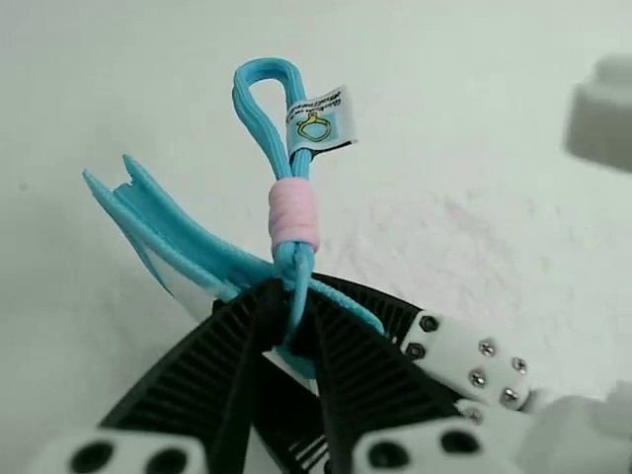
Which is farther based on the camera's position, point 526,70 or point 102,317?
point 526,70

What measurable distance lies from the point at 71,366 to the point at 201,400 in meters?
0.29

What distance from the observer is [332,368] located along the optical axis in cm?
10.1

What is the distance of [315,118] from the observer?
0.528 ft

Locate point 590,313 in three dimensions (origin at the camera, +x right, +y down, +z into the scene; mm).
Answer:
(224, 64, 366)

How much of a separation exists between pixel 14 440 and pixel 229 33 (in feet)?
1.27

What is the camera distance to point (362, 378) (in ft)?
0.31

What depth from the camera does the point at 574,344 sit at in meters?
0.36

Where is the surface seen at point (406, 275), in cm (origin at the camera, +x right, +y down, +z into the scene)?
(7.4, 3.3, 36.8)

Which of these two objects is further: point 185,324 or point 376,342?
point 185,324

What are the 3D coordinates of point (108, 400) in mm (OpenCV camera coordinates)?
(-151, 120, 325)

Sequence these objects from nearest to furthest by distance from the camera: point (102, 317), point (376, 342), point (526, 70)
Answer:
point (376, 342), point (102, 317), point (526, 70)

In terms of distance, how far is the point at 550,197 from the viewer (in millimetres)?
399

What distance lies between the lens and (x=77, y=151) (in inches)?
15.26

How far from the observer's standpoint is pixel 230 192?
1.257 feet

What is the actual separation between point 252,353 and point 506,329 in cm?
30.2

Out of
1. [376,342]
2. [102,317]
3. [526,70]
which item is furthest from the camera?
[526,70]

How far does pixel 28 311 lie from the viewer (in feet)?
1.12

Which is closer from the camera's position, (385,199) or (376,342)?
(376,342)

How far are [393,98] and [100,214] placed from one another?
0.925ft

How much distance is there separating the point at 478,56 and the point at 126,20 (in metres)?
0.35

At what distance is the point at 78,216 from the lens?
369 millimetres
